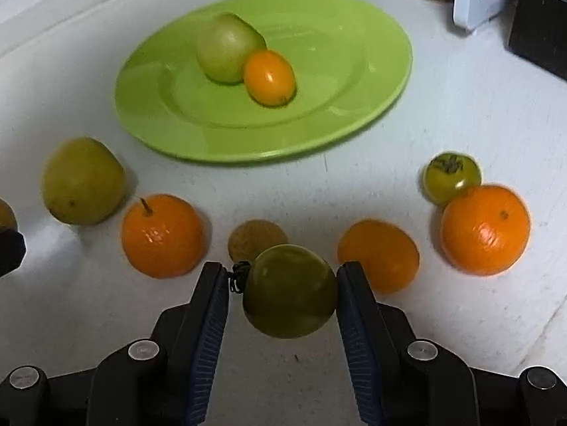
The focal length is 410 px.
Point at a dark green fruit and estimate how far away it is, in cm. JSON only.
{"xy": [289, 290], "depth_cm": 11.0}
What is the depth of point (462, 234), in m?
0.160
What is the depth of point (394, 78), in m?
0.254
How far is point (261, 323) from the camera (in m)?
0.114
